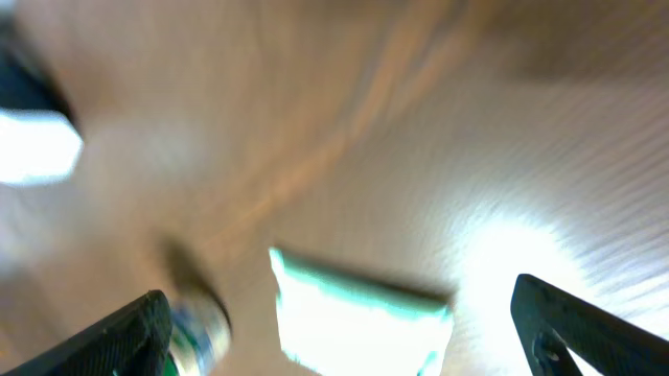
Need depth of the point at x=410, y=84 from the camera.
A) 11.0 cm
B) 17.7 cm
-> B
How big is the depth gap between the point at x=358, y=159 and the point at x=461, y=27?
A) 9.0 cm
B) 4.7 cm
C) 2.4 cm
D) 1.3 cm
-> B
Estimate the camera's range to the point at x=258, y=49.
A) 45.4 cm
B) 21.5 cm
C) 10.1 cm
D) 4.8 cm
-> B
